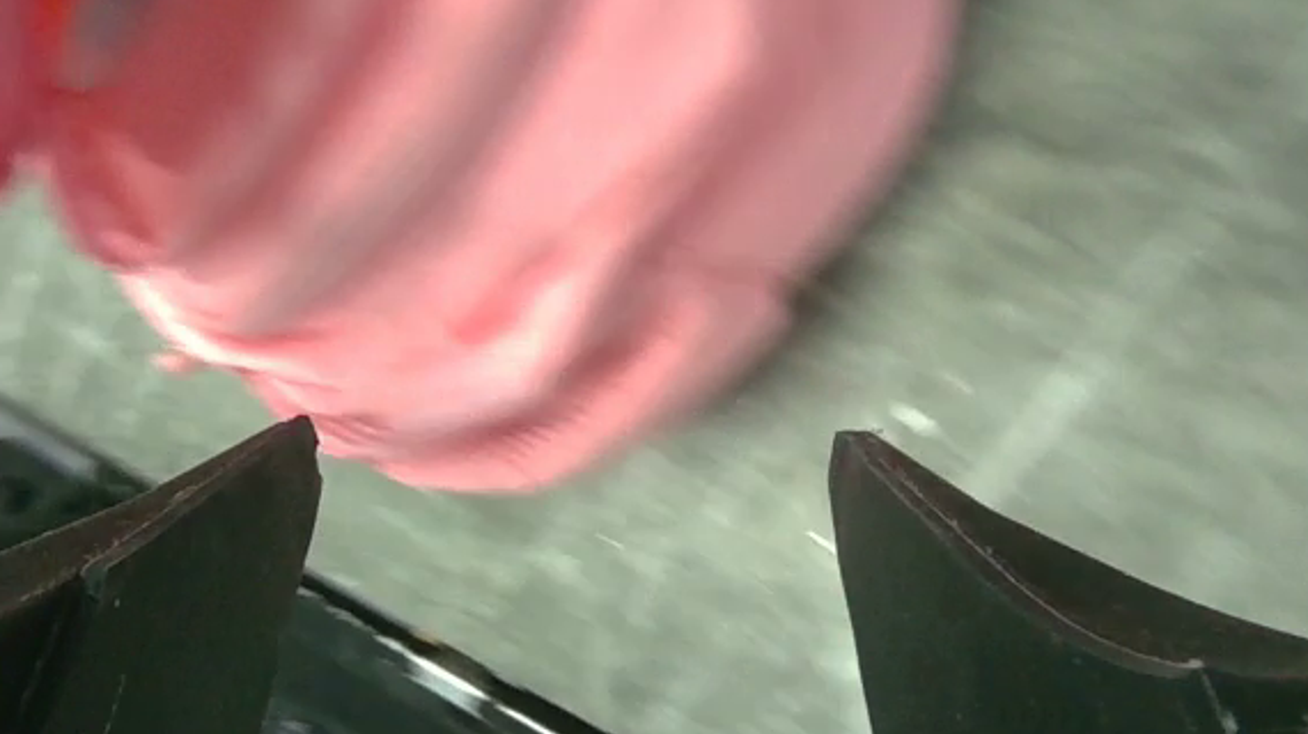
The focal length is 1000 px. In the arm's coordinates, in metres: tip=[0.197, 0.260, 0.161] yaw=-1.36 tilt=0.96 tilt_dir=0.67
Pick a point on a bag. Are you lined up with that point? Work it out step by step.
Bag: pixel (485, 136)
Going straight down, the gripper lands at: (883, 365)
Error right in the picture ~ -0.053 m
Error up in the picture ~ 0.055 m
Picture right, in the arm's axes = (cos(yaw), sin(yaw)) = (cos(-1.36), sin(-1.36)) = (0.209, -0.978)
Picture up, in the arm's axes = (-sin(yaw), cos(yaw)) = (0.978, 0.209)
Move = error right * picture right + error up * picture up = -0.053 * (0.209, -0.978) + 0.055 * (0.978, 0.209) = (0.043, 0.063) m
Target = tip + move = (0.197, 0.260) + (0.043, 0.063) = (0.240, 0.323) m
Length of the move = sqrt(0.043**2 + 0.063**2) = 0.076 m
Lined up (within 0.02 m)? 0.076 >= 0.02, so no
